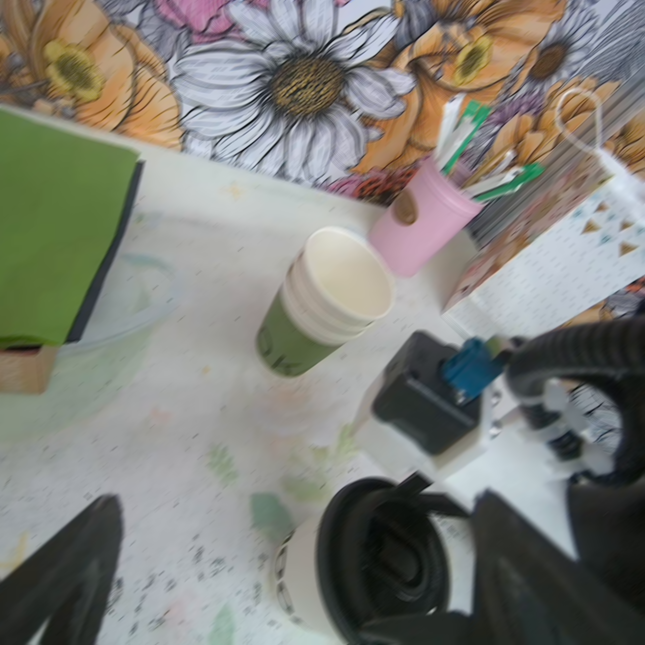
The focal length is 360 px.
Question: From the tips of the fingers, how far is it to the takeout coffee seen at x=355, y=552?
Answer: 13.4 centimeters

